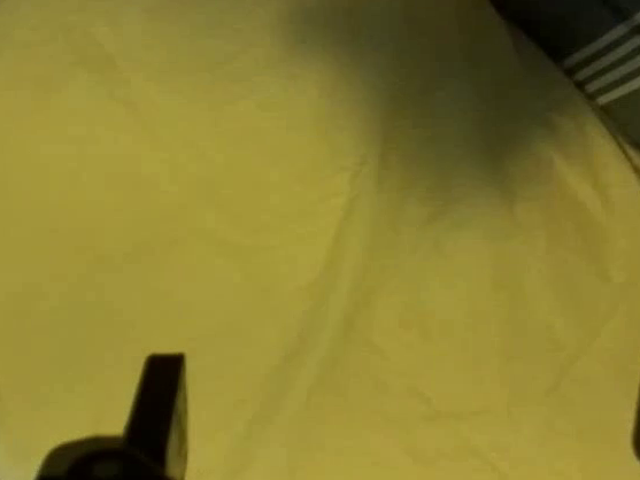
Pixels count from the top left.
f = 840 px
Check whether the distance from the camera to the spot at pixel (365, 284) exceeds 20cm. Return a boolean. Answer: true
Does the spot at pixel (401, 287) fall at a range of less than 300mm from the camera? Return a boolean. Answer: false
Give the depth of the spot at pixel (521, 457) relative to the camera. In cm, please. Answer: 44.5cm
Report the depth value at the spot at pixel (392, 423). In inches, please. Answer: 17.4in
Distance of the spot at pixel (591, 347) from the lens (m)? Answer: 0.465m
